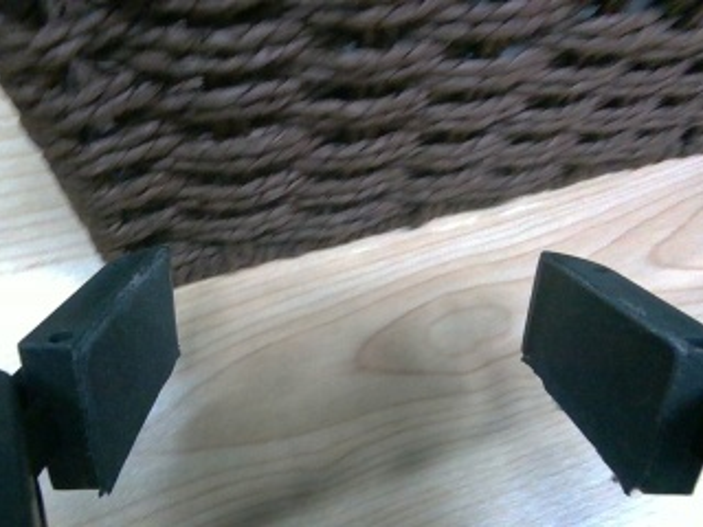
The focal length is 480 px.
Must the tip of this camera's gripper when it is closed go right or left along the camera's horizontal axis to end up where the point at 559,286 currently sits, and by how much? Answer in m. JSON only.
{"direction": "right", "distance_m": 0.038}

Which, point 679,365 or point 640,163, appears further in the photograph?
point 640,163

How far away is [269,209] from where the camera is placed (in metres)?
0.106

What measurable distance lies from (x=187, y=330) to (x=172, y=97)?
60mm

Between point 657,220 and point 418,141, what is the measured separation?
9.3 cm

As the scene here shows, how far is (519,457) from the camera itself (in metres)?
0.110

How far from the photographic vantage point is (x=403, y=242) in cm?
13.9

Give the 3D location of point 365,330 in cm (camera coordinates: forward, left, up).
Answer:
(12.2, -0.3, -1.7)

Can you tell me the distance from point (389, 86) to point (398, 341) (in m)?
0.061

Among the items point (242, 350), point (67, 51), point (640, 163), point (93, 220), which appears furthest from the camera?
point (640, 163)

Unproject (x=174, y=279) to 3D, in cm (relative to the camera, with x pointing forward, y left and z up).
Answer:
(11.6, 4.5, -0.4)

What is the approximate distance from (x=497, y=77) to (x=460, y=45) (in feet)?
0.051

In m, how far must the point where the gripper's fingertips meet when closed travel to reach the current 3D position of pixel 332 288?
0.015

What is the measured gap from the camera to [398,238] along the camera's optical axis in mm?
139

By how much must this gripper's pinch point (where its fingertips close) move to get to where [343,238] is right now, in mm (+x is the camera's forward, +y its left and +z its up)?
(18, 2, 13)

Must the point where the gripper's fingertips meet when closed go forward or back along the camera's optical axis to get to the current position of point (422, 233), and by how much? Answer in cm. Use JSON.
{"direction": "forward", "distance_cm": 2.8}

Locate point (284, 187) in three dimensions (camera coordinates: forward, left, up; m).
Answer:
(0.102, 0.015, 0.016)

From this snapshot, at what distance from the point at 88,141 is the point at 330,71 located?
43 mm

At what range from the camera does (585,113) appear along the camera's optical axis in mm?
127

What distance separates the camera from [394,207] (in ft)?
0.414

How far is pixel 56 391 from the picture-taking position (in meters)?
0.060

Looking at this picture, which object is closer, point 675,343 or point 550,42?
point 675,343

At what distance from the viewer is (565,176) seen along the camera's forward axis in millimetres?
153

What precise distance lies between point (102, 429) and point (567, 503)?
96 millimetres

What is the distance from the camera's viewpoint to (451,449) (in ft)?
0.357

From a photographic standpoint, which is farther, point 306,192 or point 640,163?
point 640,163

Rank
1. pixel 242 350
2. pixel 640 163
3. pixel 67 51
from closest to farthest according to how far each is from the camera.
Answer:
pixel 67 51 < pixel 242 350 < pixel 640 163
